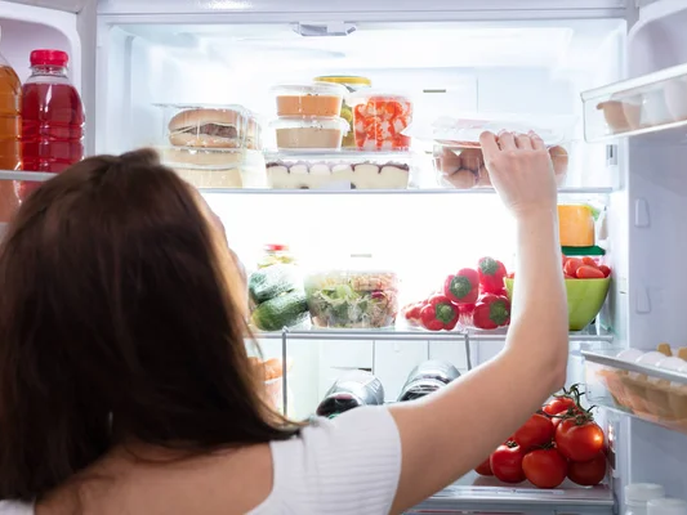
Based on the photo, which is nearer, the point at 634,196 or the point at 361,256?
the point at 634,196

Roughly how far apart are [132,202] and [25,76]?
1.31m

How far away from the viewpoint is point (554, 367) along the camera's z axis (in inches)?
47.2

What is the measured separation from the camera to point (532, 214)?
1337 millimetres

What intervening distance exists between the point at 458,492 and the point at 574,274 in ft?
1.80

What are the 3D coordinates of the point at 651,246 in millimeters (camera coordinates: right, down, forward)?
(642, -23, 2015)

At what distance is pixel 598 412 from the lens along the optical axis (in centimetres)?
231

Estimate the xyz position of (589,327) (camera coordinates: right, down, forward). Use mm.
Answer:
(589, 168, 2310)

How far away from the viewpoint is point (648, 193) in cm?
202

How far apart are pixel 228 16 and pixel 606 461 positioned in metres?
1.31

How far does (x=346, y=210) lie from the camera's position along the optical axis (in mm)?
2604

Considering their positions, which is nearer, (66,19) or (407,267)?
(66,19)

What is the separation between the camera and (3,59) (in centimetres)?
192

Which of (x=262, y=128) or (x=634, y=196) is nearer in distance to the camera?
(x=634, y=196)

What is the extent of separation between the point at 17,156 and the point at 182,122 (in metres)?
0.42

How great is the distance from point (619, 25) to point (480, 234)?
0.71 meters

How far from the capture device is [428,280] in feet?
8.45

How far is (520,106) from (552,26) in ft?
1.54

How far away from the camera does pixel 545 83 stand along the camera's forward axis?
2.54m

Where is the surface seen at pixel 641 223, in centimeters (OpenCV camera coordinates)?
(62, -7, 201)

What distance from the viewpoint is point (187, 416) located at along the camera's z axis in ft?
3.46
